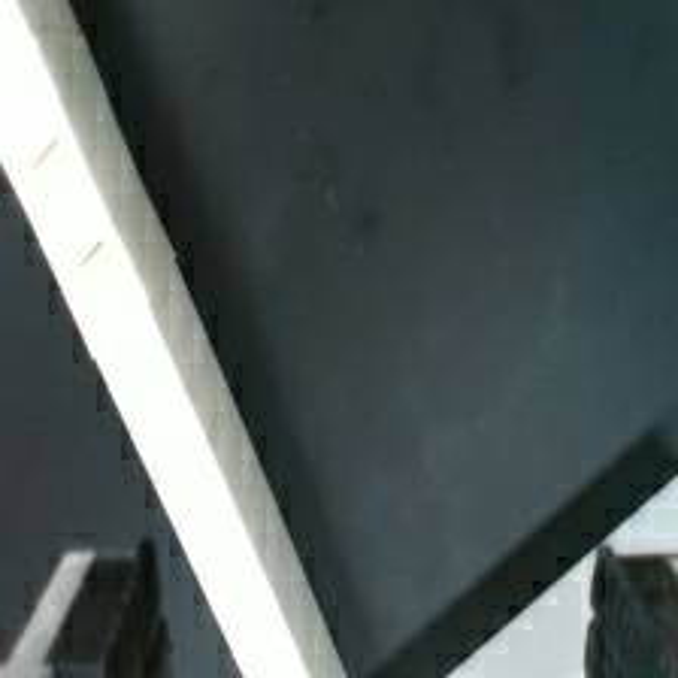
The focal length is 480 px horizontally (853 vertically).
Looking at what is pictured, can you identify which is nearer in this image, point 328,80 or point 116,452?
point 328,80

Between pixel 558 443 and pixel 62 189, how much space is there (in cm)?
18.8

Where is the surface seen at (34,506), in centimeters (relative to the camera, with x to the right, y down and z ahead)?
(-12.5, 4.0, 19.4)

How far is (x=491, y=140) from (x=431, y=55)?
0.029m

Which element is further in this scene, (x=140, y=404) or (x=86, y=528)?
(x=86, y=528)

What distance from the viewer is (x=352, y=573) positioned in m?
0.206

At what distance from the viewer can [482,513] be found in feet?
0.668

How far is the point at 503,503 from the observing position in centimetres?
20.3

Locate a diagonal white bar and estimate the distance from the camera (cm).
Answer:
[167, 364], 15.3 cm

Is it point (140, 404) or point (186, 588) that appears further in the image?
point (186, 588)

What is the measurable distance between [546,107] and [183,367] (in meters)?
0.138

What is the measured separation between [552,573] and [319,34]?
16.1 cm

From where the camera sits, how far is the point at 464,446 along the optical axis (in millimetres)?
197

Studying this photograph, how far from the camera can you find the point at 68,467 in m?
0.192

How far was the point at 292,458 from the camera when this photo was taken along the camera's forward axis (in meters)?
0.195

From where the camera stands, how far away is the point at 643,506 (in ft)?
0.675

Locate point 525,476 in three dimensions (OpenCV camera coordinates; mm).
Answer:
(76, 34, 201)

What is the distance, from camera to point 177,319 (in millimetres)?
165
